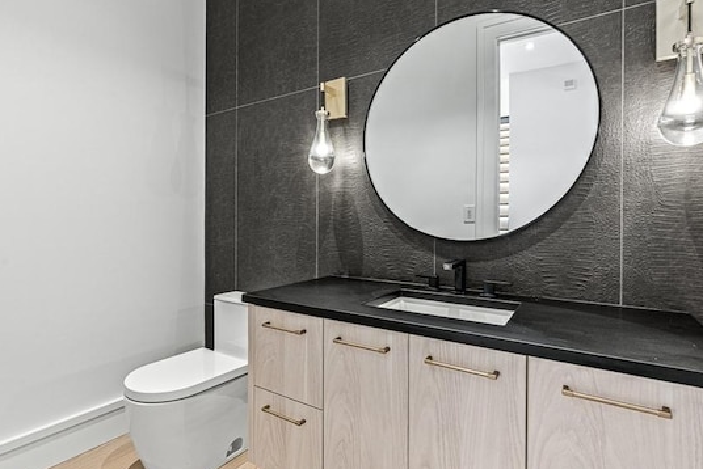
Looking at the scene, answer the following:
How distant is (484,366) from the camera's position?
1092mm

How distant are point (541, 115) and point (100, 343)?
2197 millimetres

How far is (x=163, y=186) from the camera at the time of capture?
2.36 metres

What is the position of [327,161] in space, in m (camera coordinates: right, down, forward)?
(-0.11, -0.31, 1.83)

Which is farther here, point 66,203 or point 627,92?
point 66,203

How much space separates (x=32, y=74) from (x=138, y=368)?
1.42 meters

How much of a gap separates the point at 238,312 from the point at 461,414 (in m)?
1.39

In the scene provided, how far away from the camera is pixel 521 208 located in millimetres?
1559

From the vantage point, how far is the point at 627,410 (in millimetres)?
929

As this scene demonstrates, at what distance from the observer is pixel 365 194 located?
192cm

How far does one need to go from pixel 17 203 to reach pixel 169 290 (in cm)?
88

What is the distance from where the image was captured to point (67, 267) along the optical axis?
76.8 inches

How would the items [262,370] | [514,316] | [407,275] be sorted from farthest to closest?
[407,275]
[262,370]
[514,316]

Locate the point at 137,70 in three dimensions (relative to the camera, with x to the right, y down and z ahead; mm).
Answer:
(-1130, -867, 2196)

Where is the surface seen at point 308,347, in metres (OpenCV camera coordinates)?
(-0.14, 0.37, 1.40)

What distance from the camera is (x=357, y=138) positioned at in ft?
6.37

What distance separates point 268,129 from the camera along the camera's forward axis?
2.25 metres

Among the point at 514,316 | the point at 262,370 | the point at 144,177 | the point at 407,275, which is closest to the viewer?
the point at 514,316

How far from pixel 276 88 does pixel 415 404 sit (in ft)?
5.52

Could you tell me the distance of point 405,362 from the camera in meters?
1.21

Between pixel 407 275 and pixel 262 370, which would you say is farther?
pixel 407 275

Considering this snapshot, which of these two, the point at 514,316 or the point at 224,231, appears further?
the point at 224,231

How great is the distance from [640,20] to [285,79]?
4.85 feet
